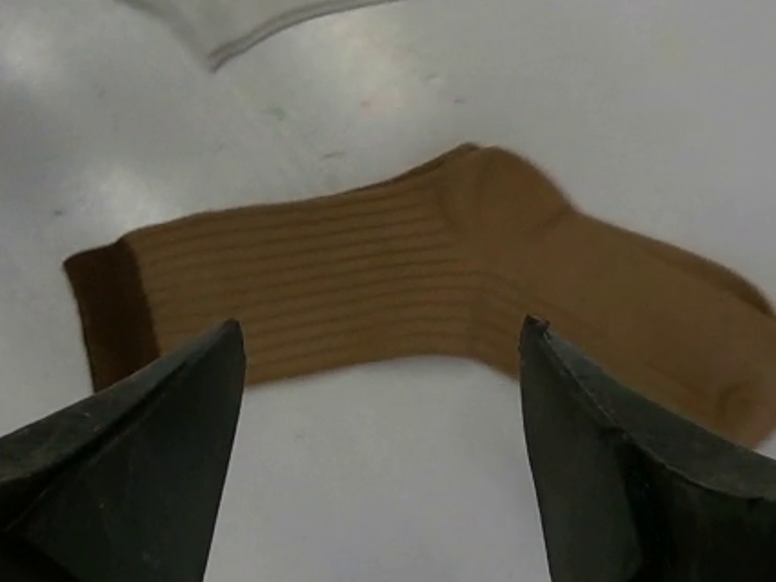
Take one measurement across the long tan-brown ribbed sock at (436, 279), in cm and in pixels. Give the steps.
Actual size ≈ 29.5 cm
Opposite edges: (100, 249), (772, 309)
Size in pixels = √((772 − 100)² + (309 − 249)²) = 675 px
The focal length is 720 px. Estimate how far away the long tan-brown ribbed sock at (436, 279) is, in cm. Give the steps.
Depth = focal length × actual size ÷ size in pixels = 720 × 29.5 ÷ 675 = 31.5 cm
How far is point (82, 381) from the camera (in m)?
0.317
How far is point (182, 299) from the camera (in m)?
0.306
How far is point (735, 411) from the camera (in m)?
0.301
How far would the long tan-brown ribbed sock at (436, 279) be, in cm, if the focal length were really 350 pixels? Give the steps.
Depth = focal length × actual size ÷ size in pixels = 350 × 29.5 ÷ 675 = 15.3 cm
